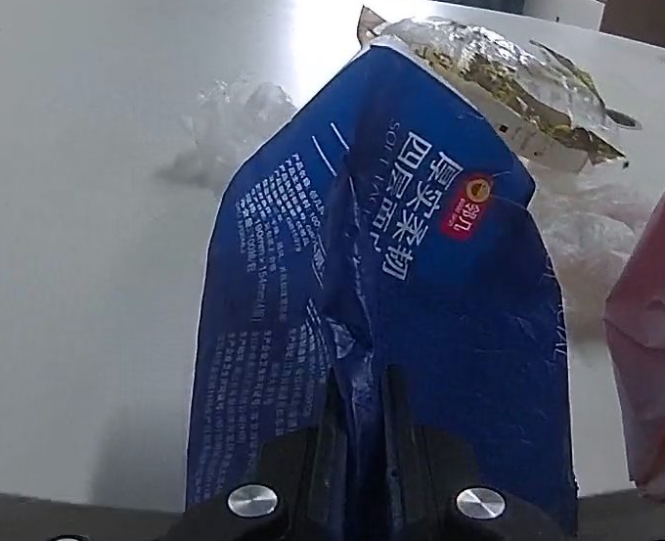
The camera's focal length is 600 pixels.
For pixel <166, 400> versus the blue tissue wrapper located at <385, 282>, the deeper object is pixel <166, 400>.
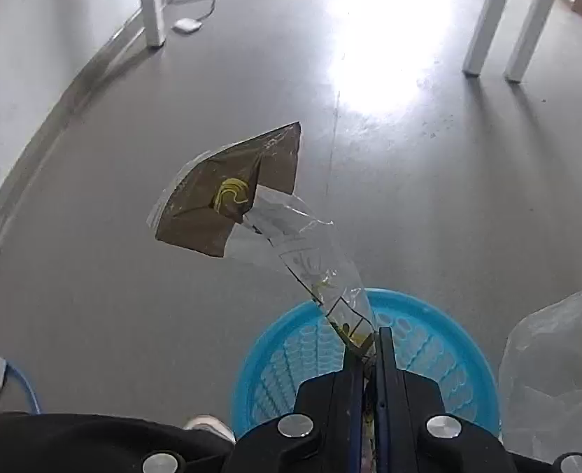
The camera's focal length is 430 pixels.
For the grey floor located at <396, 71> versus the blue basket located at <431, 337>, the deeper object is the grey floor.
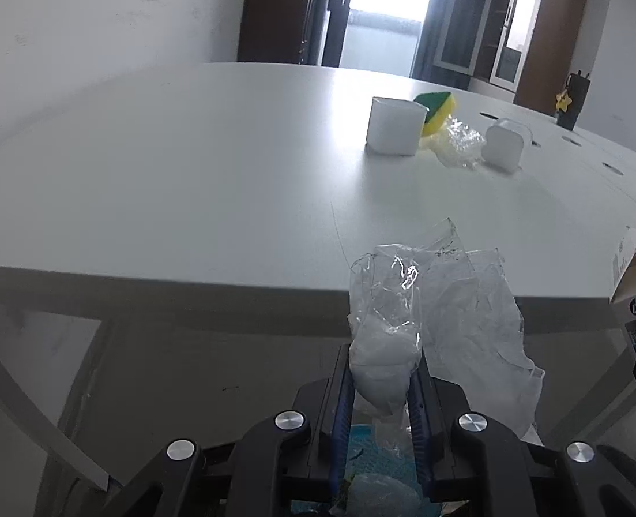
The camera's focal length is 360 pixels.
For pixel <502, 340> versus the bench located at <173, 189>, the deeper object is the bench located at <173, 189>.
